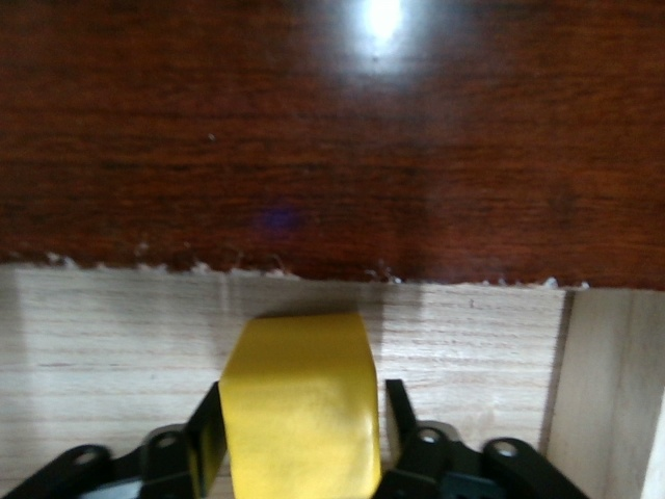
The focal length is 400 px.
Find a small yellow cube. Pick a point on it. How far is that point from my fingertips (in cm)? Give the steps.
Where the fingertips would meet: at (308, 397), depth ≈ 16.4 cm
Small yellow cube: at (302, 399), depth ≈ 12.1 cm
Forward = object depth − fingertip depth = 12.1 − 16.4 = -4.3 cm
Right of the fingertips ≈ 0.1 cm
Down from the fingertips ≈ -1.5 cm
Total distance = √(forward² + right² + down²) = √((-4.3)² + 0.1² + (-1.5)²) = 4.6 cm
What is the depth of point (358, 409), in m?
0.122
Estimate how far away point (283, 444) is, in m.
0.121
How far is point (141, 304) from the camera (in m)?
0.170
